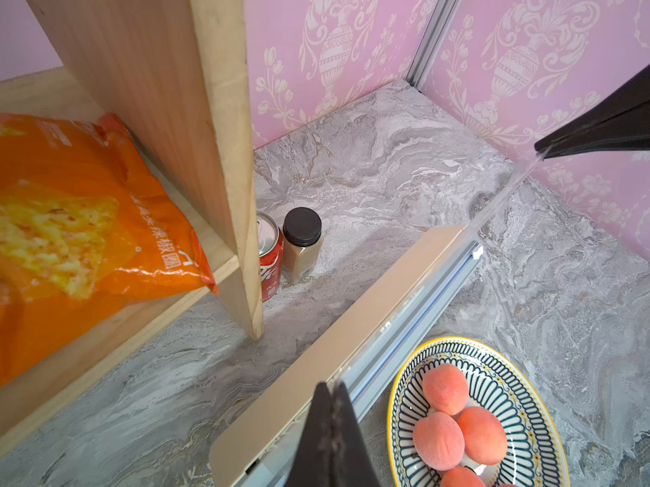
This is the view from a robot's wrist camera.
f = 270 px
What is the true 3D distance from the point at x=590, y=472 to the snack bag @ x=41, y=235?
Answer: My estimate is 548 millimetres.
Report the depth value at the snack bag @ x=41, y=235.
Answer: Maybe 93 millimetres.
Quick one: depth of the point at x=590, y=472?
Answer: Roughly 329 millimetres.
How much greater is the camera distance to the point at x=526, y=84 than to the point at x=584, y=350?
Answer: That's about 174 millimetres.
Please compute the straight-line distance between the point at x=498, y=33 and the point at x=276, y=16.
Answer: Somewhere around 506 millimetres.
